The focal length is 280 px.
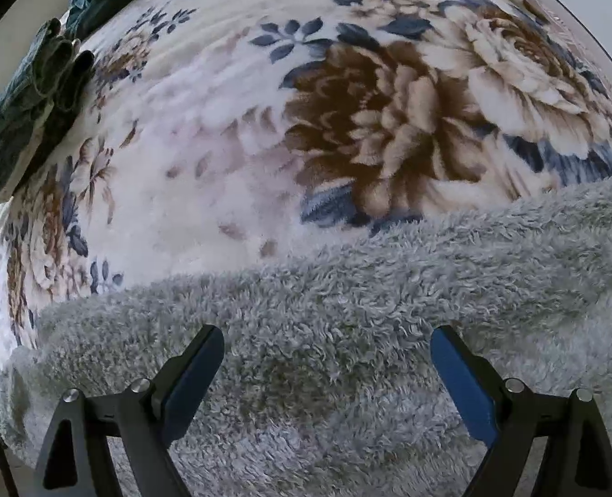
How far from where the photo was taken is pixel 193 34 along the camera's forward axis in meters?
0.238

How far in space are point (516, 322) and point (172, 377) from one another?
179mm

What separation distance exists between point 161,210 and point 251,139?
92 mm

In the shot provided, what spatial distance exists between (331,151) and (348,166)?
1.7 centimetres

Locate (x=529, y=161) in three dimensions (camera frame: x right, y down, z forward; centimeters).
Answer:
(16.2, -6.5, 14.9)

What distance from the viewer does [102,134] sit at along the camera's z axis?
24.4 centimetres

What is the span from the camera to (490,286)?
5.27 inches

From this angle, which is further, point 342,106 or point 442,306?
point 342,106

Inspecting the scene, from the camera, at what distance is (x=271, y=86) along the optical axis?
20.1 cm

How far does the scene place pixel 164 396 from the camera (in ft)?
0.224

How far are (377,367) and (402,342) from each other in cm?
2.0

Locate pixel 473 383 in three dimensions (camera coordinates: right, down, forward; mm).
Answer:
(53, 44, 70)

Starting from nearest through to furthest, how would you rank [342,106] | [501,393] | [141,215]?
1. [501,393]
2. [342,106]
3. [141,215]

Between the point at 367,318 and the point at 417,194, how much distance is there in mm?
84

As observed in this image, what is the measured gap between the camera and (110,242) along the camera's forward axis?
0.706ft

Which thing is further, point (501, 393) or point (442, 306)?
point (442, 306)

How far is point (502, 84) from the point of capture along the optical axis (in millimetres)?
161

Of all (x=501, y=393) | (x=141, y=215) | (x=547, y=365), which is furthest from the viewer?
(x=141, y=215)

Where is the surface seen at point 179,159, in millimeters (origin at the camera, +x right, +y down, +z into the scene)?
(-106, -73, 208)

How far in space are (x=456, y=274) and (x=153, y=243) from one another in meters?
0.217

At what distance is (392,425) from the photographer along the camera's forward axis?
0.136m

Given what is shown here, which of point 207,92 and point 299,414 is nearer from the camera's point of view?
point 299,414

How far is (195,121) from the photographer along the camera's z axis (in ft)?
0.693
